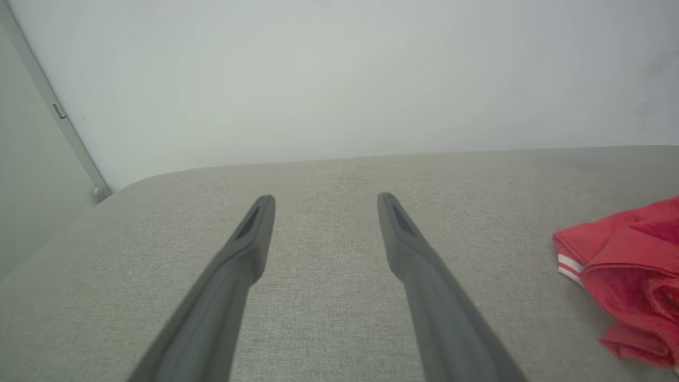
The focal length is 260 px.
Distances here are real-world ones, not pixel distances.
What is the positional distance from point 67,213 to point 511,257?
935 mm

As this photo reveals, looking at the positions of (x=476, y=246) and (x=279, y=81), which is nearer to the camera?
(x=476, y=246)

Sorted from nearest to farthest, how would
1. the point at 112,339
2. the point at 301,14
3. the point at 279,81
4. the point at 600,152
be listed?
1. the point at 112,339
2. the point at 600,152
3. the point at 301,14
4. the point at 279,81

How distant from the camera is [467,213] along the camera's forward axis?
0.29m

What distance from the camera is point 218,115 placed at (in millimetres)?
612

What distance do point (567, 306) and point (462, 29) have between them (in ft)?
1.72

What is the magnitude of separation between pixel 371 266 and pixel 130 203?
0.38 m

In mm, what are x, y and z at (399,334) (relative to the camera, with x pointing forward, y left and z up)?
(187, -43, -112)

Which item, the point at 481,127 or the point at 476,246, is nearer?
the point at 476,246

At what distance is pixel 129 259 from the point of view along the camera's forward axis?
0.27 meters

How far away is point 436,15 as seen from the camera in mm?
505

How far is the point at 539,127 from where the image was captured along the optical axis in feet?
2.01

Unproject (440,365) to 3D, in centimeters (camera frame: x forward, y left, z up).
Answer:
(5.5, -2.2, -4.0)

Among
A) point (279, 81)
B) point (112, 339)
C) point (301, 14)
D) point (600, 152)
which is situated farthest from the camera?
point (279, 81)

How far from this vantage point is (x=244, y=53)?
545 mm

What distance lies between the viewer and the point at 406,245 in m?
0.08

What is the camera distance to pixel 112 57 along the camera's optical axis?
549mm

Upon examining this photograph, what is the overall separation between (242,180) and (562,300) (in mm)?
405

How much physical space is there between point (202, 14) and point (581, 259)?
27.48 inches

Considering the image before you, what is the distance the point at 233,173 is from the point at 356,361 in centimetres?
35.9

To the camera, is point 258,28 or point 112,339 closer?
point 112,339

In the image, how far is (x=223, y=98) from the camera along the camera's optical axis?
23.35 inches

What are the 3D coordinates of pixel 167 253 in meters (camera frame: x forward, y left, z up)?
(0.274, 0.186, -0.077)
